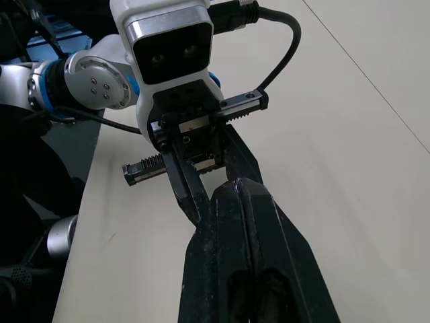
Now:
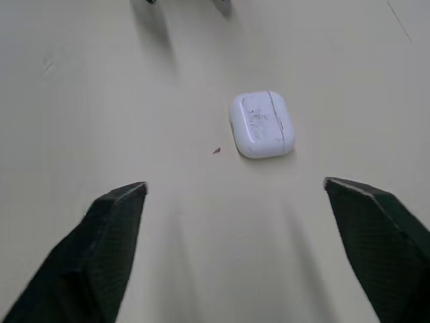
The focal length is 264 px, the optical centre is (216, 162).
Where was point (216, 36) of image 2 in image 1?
hidden
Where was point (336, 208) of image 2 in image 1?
on the gripper
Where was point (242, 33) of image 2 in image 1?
hidden
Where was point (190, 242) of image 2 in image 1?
out of view
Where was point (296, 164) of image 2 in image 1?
out of view
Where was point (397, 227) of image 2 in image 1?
on the gripper
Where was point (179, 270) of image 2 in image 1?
out of view
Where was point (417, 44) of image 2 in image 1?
out of view
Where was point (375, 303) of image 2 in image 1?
on the gripper
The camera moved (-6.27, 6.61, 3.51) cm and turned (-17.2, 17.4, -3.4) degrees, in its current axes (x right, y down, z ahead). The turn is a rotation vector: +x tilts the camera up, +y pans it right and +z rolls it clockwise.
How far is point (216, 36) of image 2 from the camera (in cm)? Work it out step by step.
In image 1: hidden, so can't triangulate
Depth ≈ 22.8 cm
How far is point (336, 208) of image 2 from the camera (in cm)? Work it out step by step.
In image 1: it moves with the camera, so can't triangulate
Depth ≈ 9.3 cm
